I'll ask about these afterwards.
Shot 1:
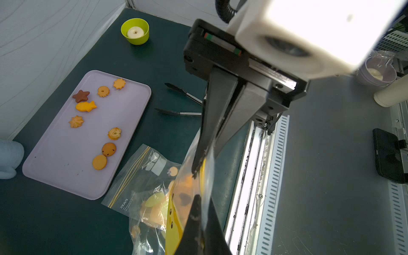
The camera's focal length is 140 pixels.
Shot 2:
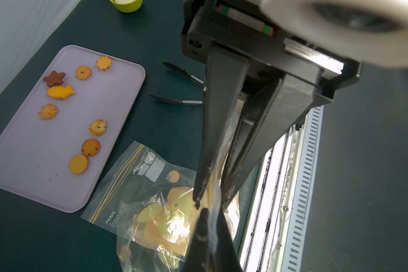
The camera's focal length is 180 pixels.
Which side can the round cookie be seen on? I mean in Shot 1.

left

